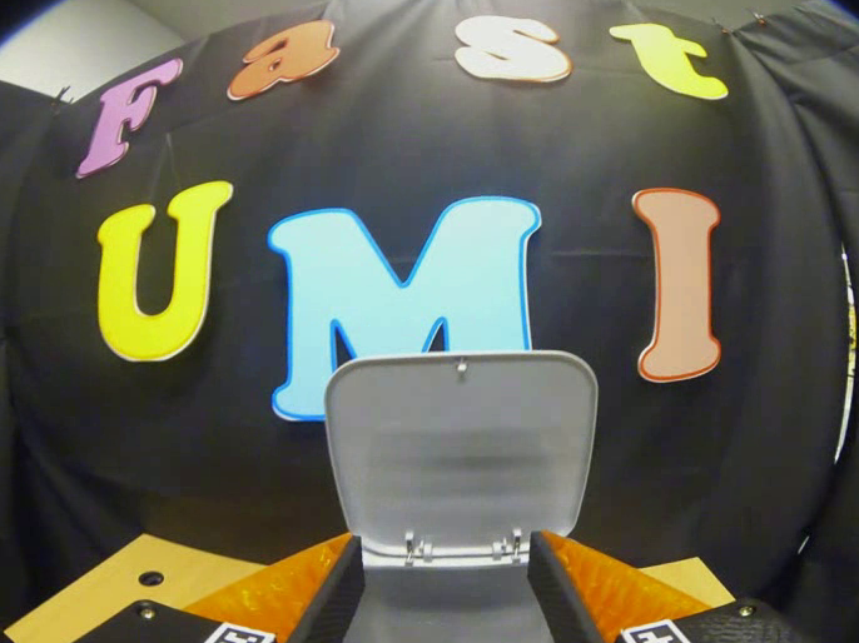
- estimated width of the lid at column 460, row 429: 19.0 cm
